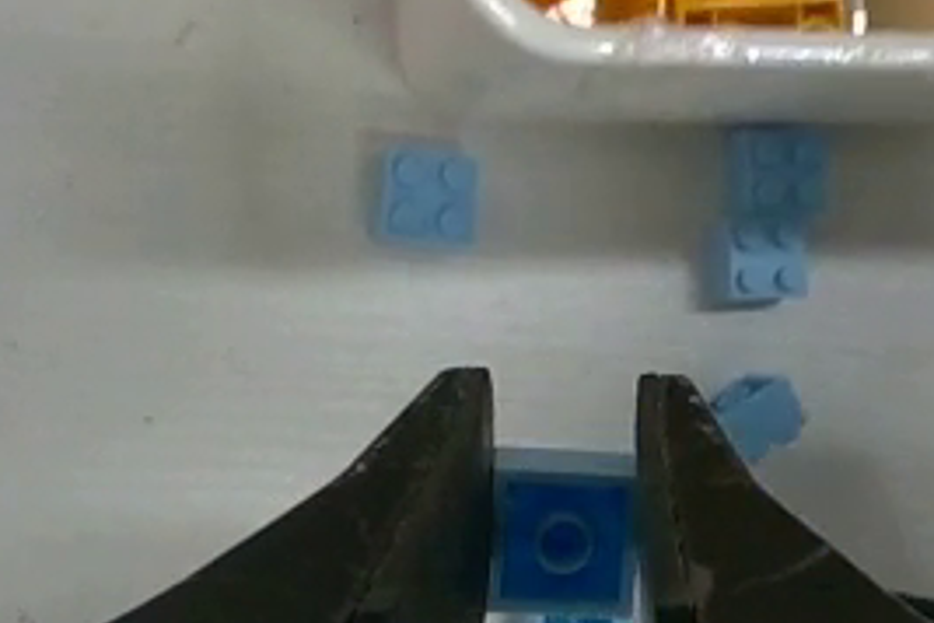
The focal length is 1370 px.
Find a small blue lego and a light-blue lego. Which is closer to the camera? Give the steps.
Small blue lego: at (428, 197), depth ≈ 23.4 cm
Light-blue lego: at (778, 162), depth ≈ 25.8 cm
Comparison: 23.4 < 25.8
Answer: small blue lego
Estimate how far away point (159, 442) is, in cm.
22.3
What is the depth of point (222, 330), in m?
0.228
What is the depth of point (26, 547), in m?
0.215
